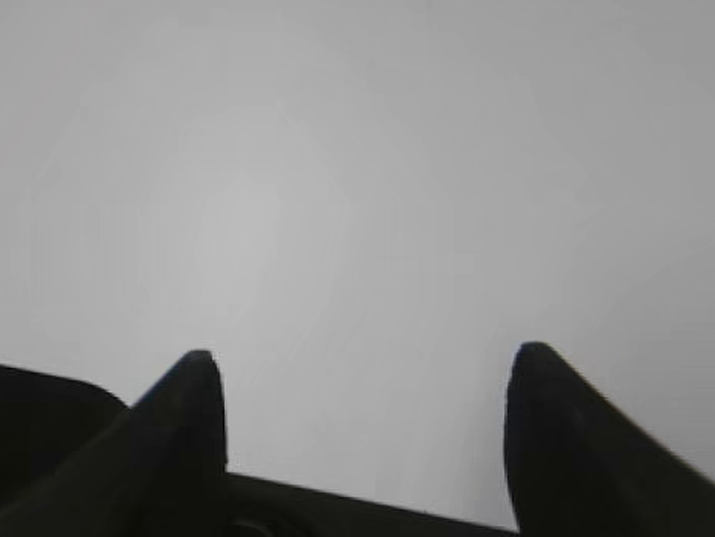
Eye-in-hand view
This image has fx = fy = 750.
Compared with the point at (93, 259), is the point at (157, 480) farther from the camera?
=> no
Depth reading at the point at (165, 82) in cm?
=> ~34.1 centimetres
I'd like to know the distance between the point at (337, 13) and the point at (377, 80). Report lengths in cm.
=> ~3.8 centimetres
